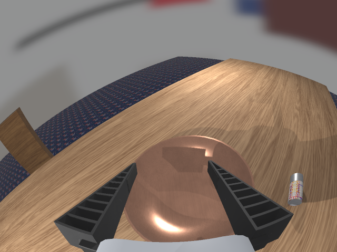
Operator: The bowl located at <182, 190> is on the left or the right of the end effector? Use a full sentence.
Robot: Aligning the TCP with the bowl located at <182, 190> requires a shift to the right.
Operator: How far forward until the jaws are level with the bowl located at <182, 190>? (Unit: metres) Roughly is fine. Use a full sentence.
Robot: Projected onto the approach axis, the distance from the fingertips to the bowl located at <182, 190> comes to 0.03 m.
